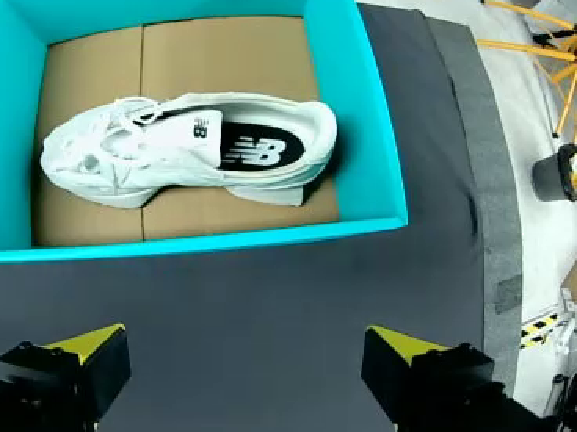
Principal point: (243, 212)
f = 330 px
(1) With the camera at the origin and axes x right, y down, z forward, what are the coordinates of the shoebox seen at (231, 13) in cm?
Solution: -2.1, -25.4, 36.6
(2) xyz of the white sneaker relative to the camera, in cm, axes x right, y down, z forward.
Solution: 1.1, -6.1, 30.3
